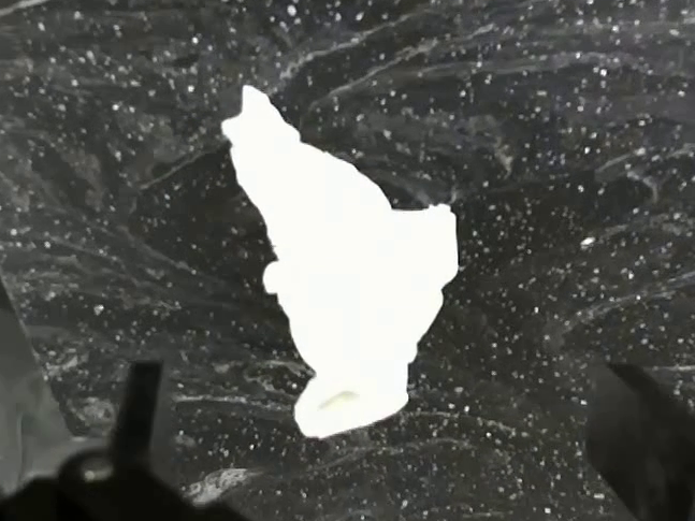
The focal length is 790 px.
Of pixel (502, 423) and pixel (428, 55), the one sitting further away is pixel (502, 423).
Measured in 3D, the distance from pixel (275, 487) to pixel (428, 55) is 17.8 cm.
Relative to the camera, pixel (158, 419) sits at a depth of 13.0 cm.
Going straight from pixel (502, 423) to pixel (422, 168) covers 11.1 cm.
